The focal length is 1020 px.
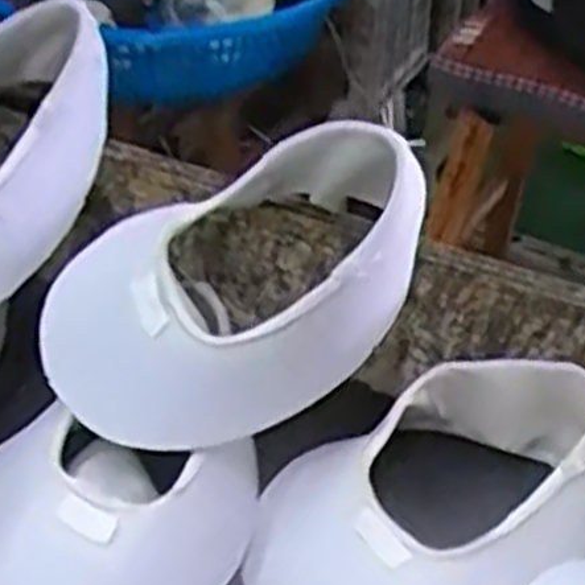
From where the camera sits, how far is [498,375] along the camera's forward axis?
1.477ft

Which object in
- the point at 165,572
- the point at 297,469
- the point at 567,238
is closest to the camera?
the point at 165,572

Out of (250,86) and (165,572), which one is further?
(250,86)

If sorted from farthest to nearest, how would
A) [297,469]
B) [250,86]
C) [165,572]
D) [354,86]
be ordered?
1. [354,86]
2. [250,86]
3. [297,469]
4. [165,572]

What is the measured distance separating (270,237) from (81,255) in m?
0.086

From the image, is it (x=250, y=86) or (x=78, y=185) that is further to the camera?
(x=250, y=86)

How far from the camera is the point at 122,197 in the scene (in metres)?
0.499

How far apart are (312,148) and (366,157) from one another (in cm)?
2.3

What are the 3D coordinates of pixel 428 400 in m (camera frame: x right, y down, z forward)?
(0.061, 0.049, 0.458)

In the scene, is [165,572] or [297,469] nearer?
[165,572]

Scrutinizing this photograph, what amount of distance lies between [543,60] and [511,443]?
29.01 inches

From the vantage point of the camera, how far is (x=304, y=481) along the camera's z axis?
0.451m

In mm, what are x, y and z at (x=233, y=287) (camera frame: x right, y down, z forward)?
(-30, -3, 515)

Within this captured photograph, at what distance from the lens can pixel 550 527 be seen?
0.417m

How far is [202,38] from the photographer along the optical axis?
1.138 m

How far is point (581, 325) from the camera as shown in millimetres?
432

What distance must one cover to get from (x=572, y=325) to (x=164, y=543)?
7.65 inches

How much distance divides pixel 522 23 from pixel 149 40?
40.5cm

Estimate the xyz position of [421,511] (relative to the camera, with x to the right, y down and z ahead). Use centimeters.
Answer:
(5.8, 9.9, 45.6)

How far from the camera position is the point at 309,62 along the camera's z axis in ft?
4.361

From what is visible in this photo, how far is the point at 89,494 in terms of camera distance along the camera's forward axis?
0.426m

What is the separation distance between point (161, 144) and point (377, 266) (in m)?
1.059

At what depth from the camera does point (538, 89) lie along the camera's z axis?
3.667 ft
